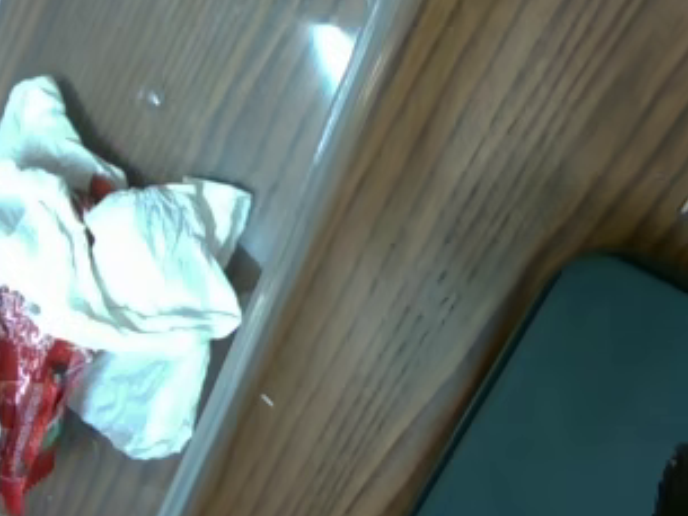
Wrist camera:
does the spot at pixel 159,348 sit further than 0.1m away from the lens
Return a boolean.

true

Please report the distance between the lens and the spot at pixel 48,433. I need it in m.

approx. 0.285m

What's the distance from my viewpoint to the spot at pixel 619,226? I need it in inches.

approx. 10.1in

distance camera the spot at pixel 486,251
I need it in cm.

approx. 26.7cm

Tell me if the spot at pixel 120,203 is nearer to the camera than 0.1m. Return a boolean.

false

